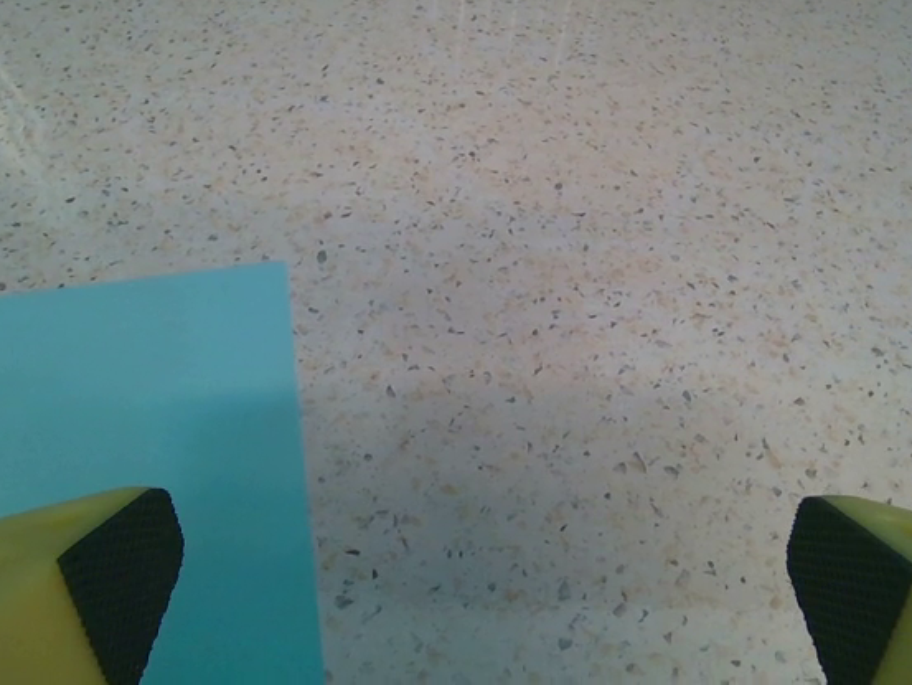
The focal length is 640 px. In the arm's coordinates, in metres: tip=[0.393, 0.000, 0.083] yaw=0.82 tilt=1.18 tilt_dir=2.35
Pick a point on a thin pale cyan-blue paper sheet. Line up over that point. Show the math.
Thin pale cyan-blue paper sheet: at (154, 380)
Going straight down, the gripper lands at: (451, 640)
Gap right in the picture ≈ -0.088 m
Gap up in the picture ≈ 0.064 m
Picture right, in the arm's axes = (cos(yaw), sin(yaw)) = (cos(0.82), sin(0.82)) = (0.682, 0.731)
Picture up, in the arm's axes = (-sin(yaw), cos(yaw)) = (-0.731, 0.682)
Move = gap right × picture right + gap up × picture up = -0.088 × (0.682, 0.731) + 0.064 × (-0.731, 0.682) = (-0.107, -0.021) m
Target = tip + move = (0.393, 0.000) + (-0.107, -0.021) = (0.286, -0.021) m
Distance to move = √((-0.107)² + (-0.021)²) = 0.109 m
Lined up before moving (within 0.02 m)? 0.109 ≥ 0.02, so no
